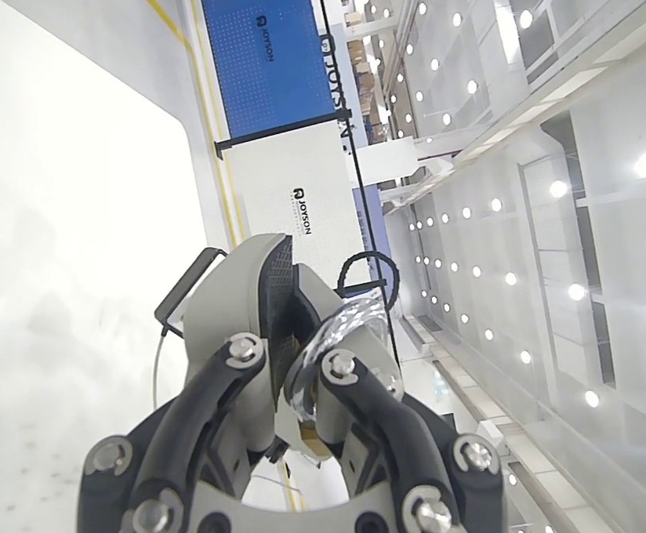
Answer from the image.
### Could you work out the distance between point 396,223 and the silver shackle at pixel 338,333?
7.22 metres

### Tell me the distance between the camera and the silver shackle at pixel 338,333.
0.12 metres

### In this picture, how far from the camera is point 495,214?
6.00 metres

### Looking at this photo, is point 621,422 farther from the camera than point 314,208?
yes

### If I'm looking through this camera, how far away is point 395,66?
6.50 metres

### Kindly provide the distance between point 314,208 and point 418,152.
3.35 metres

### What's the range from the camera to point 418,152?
5.79 metres

